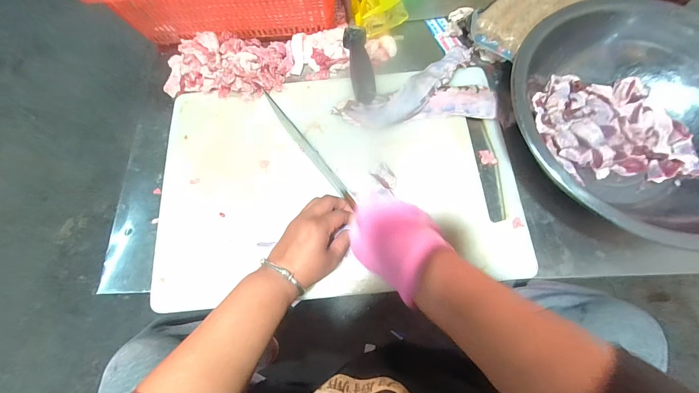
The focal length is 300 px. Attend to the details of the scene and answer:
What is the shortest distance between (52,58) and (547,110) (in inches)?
59.32

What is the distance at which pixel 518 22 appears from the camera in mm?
464

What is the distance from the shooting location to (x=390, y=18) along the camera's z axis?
1.535 ft

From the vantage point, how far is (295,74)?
0.481 m

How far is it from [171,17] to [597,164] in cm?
63.0

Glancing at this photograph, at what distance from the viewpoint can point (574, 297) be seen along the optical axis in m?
0.414

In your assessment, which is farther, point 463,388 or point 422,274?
point 463,388

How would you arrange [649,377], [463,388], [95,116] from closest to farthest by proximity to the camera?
[649,377], [463,388], [95,116]

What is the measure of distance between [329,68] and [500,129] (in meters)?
0.273

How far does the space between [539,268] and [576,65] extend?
1.001ft

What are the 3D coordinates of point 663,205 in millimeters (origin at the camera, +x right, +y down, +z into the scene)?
(415, 11, 397)

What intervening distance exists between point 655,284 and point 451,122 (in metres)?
0.788

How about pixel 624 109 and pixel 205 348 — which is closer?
pixel 205 348

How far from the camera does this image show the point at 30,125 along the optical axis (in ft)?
2.944

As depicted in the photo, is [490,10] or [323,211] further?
[490,10]

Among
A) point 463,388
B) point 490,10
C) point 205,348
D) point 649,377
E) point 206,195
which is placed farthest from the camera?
point 490,10

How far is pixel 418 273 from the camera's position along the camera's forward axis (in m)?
0.241

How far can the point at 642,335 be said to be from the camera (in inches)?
13.38

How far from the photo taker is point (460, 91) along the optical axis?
1.420 ft

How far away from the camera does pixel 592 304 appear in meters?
0.384

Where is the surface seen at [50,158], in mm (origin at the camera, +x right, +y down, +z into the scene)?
(-839, -106, 842)

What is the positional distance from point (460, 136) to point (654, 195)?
26.9cm

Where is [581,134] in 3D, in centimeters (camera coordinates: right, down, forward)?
(30.4, -8.2, 39.4)
